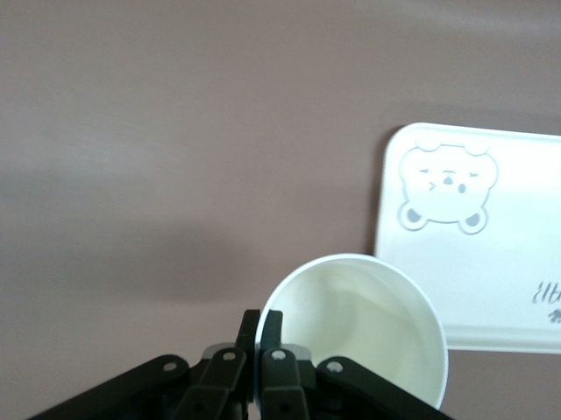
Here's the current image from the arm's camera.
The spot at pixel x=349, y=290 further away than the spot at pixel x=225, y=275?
no
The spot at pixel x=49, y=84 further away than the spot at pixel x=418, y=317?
yes
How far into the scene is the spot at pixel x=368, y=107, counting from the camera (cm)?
Around 32.2 cm.
